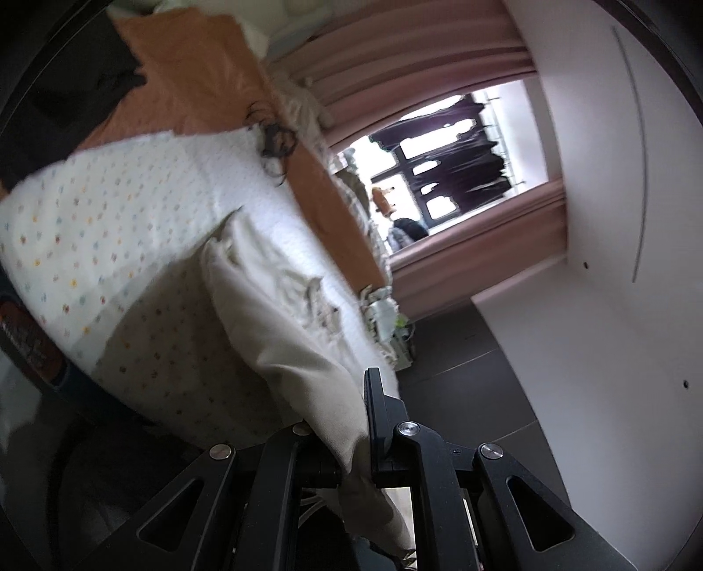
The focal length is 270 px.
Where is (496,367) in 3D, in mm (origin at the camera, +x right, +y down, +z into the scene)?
(1121, 478, 1868)

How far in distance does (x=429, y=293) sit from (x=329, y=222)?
1.472 meters

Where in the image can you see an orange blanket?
(193, 74)

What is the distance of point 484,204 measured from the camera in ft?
7.148

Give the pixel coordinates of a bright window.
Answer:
(424,168)

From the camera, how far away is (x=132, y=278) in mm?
226

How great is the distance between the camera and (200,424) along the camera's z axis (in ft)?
0.815

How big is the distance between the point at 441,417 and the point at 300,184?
69.23 inches

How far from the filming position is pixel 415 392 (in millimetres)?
2053

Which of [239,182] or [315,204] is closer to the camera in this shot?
[239,182]

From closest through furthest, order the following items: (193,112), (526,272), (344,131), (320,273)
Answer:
(193,112), (320,273), (344,131), (526,272)

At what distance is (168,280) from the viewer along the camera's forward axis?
0.285 m

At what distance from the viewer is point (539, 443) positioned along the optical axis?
1.294 m

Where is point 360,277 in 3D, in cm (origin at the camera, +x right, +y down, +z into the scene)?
(4.1, -14.0, 131.4)

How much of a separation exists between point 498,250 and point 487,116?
1290 mm

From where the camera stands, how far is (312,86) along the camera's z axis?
4.236 feet

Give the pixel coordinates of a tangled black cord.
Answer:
(273, 140)

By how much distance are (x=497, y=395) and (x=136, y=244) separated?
82.42 inches

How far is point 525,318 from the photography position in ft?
6.681

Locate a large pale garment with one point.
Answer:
(281, 325)

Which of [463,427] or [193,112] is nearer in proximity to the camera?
[193,112]
